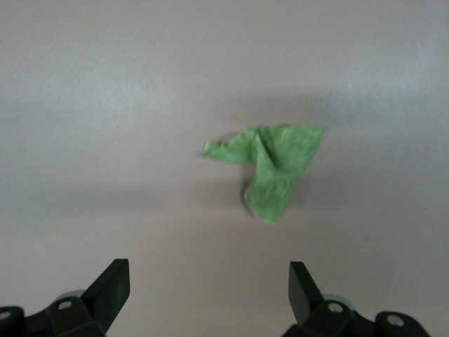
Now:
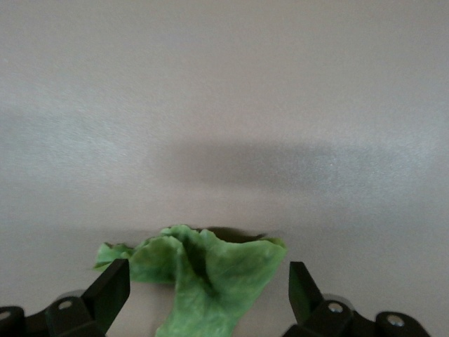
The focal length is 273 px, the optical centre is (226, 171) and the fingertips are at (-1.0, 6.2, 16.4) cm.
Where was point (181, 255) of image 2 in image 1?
[257, 142]
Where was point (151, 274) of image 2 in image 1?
[239, 157]
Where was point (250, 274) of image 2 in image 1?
[301, 148]
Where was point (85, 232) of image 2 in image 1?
[196, 135]
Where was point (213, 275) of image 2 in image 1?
[279, 151]
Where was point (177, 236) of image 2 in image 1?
[254, 131]
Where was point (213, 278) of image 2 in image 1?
[279, 153]
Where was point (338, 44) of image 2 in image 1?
out of view
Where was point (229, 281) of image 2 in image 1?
[289, 154]
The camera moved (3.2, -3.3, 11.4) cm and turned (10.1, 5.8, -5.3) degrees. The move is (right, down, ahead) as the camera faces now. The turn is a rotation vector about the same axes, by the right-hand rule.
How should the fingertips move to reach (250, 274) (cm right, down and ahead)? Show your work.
Match in image 1: (301, 148)
Lens distortion: small
Corrected for the turn = (301, 148) rotated by (-10.1, -5.8, 5.3) degrees = (272, 202)
Disparity in y = 202 − 274 = -72 px
Pixels from centre = 202 − 171 = 31 px
Depth = (focal length × move down − pixels from centre × move ahead) ÷ disparity = (273 × (-3.3) − 31 × 11.4) ÷ (-72) = (-900.9 − 353.4) ÷ (-72) = -1254.3 ÷ (-72) = 17.4 cm
Right of the camera = (x − centre x) × depth ÷ focal length = (250 − 226) × 17.4 ÷ 273 = 1.5 cm
Down from the camera = (y − centre y) × depth ÷ focal length = (274 − 171) × 17.4 ÷ 273 = 6.6 cm
Offset = (right, down, depth) − fingertips = (1.5, 6.6, 17.4) − (-1.0, 6.2, 16.4) = (2.5, 0.4, 1.0) cm
Between the fingers? maybe
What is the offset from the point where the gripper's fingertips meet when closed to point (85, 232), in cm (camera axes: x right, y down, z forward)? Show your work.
Match in image 1: (196, 135)
Lens distortion: small
Corrected for the turn = (196, 135) rotated by (-10.1, -5.8, 5.3) degrees = (169, 179)
Disparity in x = 169 − 85 = 84 px
Pixels from centre = 169 − 226 = -57 px
Depth = (focal length × move right − pixels from centre × move ahead) ÷ disparity = (273 × 3.2 − (-57) × 11.4) ÷ 84 = (873.6 − (-649.8)) ÷ 84 = 1523.4 ÷ 84 = 18.1 cm
Right of the camera ≈ -9.5 cm
Down from the camera ≈ 4.1 cm
Offset = (right, down, depth) − fingertips = (-9.5, 4.1, 18.1) − (-1.0, 6.2, 16.4) = (-8.5, -2.1, 1.7) cm
Between the fingers? no
